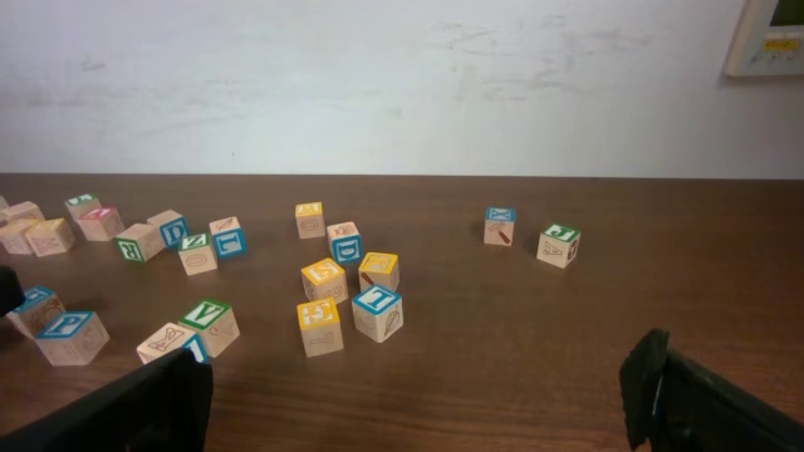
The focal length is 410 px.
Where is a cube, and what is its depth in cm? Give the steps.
Location: (378, 303)
Endpoints: (375, 285), (380, 341)
Size in pixels = √((380 − 375)² + (341 − 285)²) = 56 px
Physical size ≈ 4.6 cm
Depth = focal length × physical size ÷ size in pixels = 410 × 4.6 ÷ 56 = 33.7 cm
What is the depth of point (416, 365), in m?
0.310
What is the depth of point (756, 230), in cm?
45.7
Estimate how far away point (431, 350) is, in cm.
32.3
